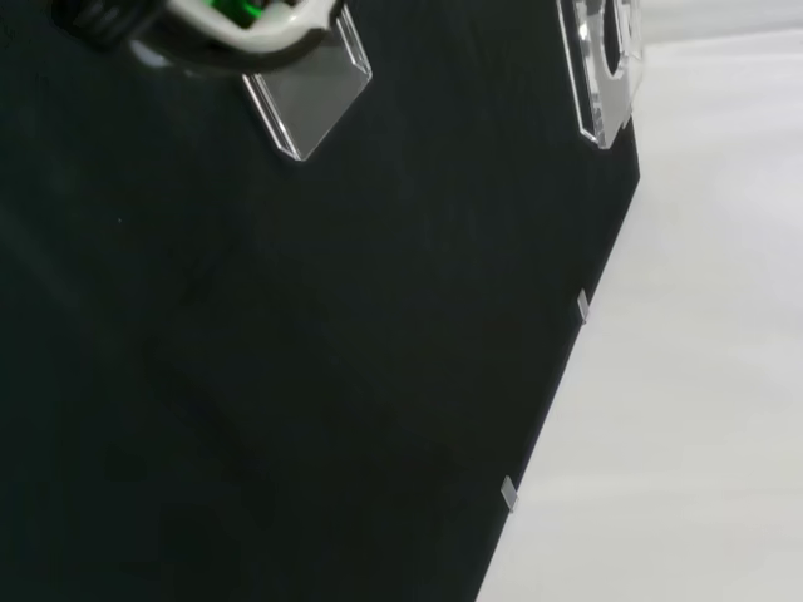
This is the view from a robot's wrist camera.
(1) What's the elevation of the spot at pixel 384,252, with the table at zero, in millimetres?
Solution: Its height is 0 mm.
